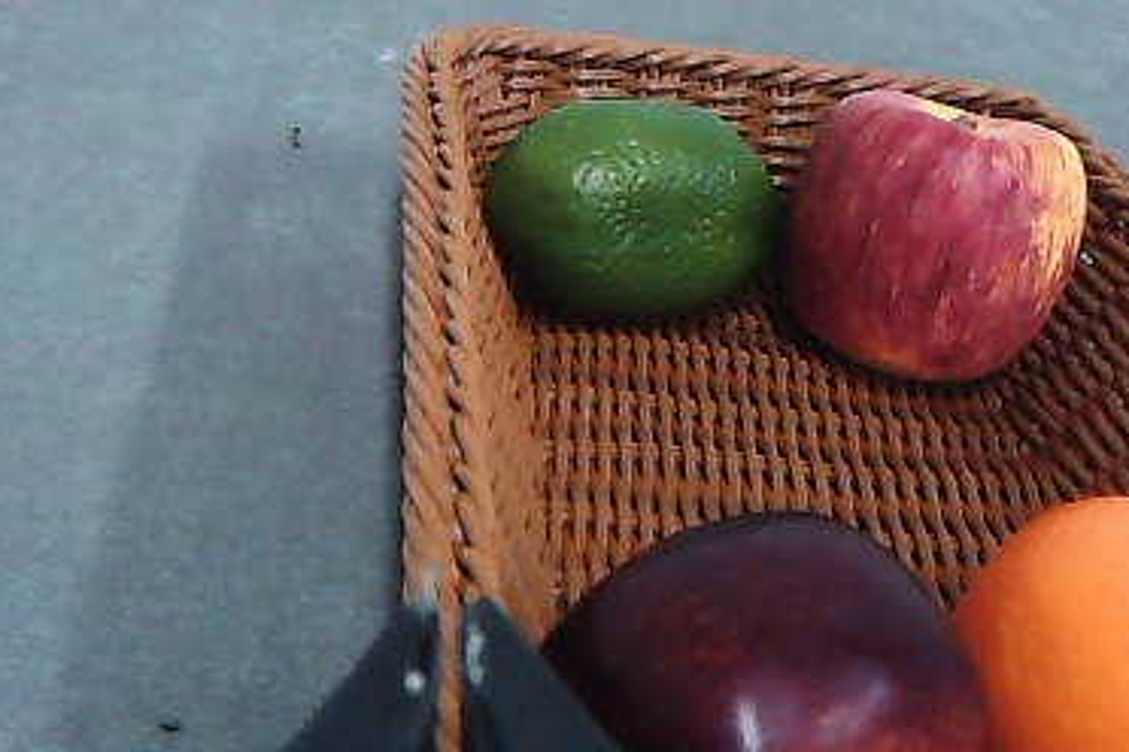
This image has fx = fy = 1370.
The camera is 0.208 m above the table.
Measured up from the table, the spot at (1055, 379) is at 0.024 m.
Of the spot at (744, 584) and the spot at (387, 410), the spot at (744, 584) is higher.
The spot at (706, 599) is 0.068 m above the table.
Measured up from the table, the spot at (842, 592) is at 0.069 m.
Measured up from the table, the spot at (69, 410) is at 0.000 m.
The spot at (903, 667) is 0.067 m above the table.
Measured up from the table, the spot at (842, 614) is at 0.069 m.
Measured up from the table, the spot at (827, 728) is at 0.064 m.
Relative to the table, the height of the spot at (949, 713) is 0.062 m.
